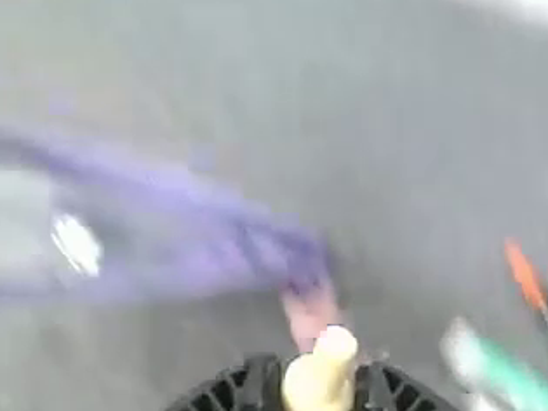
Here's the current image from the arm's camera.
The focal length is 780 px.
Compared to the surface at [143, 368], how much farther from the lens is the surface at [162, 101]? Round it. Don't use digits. Nine centimetres
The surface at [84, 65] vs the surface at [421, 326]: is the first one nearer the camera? No
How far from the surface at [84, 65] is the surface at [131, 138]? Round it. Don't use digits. Seven centimetres
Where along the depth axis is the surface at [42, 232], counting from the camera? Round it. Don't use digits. Forty-four centimetres
